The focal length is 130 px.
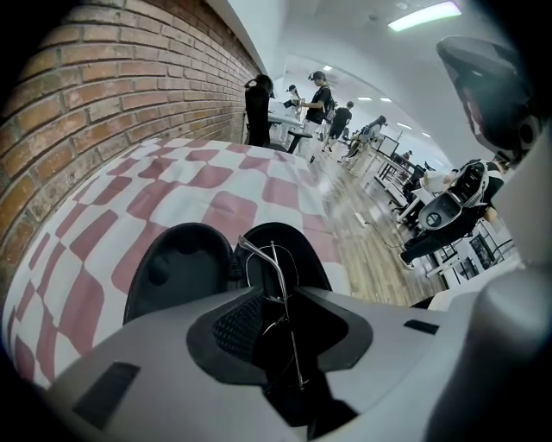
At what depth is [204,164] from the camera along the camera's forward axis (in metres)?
0.242

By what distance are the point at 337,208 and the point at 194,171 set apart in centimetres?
170.0

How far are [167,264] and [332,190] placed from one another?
217.4 cm

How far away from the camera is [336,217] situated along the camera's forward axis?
1474 millimetres

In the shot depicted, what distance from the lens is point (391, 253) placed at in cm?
122.0

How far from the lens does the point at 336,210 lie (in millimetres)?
1575

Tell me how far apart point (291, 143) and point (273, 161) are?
905mm

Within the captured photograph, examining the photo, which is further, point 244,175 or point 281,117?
point 281,117

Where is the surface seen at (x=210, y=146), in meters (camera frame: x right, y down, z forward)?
(-0.186, -0.215, 0.317)

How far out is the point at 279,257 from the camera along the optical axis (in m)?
0.124

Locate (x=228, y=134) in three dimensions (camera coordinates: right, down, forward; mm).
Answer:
(-488, -907, 1151)

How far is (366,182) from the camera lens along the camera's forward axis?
2.656 meters

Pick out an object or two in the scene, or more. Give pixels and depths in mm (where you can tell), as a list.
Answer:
- thin metal-framed glasses (274,264)
- case (177,268): 95 mm

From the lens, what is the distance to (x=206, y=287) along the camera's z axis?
101mm

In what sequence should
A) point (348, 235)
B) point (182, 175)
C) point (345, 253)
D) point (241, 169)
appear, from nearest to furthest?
point (182, 175) < point (241, 169) < point (345, 253) < point (348, 235)

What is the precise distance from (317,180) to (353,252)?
134.9 cm

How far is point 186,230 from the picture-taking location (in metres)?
0.107

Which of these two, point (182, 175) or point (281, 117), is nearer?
point (182, 175)
